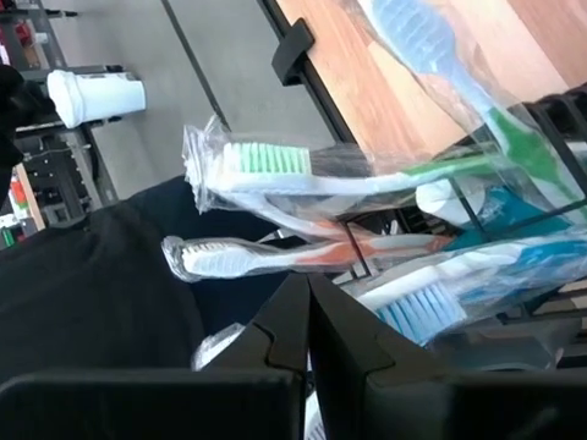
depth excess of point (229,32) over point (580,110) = 1.63 m
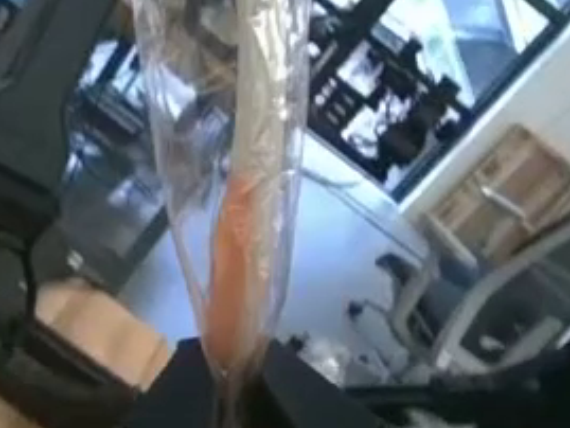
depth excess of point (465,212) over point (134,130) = 1.43 m
